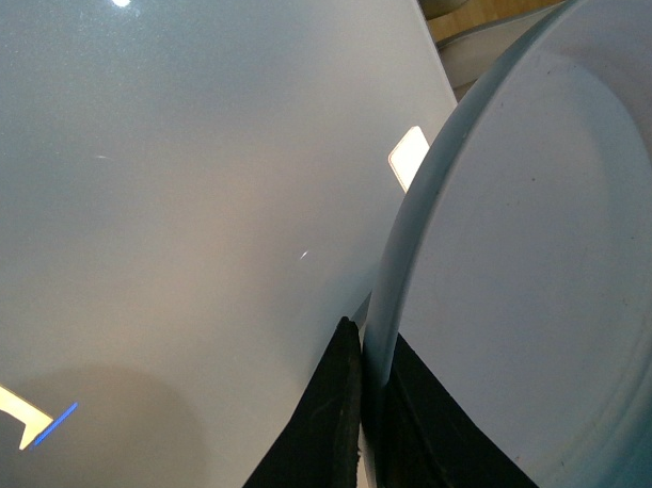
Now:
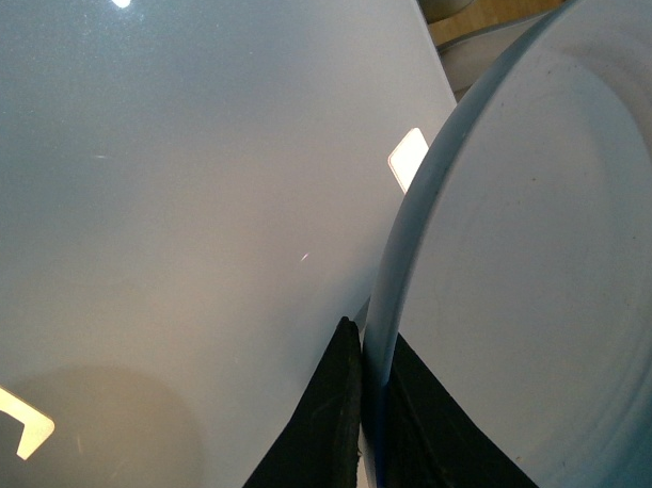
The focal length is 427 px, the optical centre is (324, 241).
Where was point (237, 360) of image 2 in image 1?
[236, 358]
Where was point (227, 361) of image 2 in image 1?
[226, 359]
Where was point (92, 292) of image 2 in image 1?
[89, 290]
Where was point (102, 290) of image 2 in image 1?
[100, 288]
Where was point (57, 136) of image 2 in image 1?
[53, 133]
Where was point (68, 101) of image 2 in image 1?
[64, 98]
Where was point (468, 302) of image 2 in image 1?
[467, 296]
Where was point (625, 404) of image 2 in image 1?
[626, 400]
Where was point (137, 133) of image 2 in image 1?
[134, 130]
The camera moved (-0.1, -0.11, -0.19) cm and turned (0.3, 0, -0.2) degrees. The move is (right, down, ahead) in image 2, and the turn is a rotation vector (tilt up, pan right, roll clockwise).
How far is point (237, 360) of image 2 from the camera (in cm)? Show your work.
Match in image 1: (236, 358)
Lens distortion: small
With the camera's turn undone = (236, 358) rotated by (-0.3, 0, 0.2) degrees = (235, 360)
Parallax in x = 235 - 237 = -2 px, too small to triangulate
Estimated depth ≈ 40.5 cm
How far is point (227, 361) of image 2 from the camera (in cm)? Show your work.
Match in image 1: (226, 359)
Lens distortion: small
With the camera's turn undone = (226, 359) rotated by (-0.3, 0, 0.2) degrees = (225, 361)
Parallax in x = 225 - 227 = -2 px, too small to triangulate
Estimated depth ≈ 39.8 cm
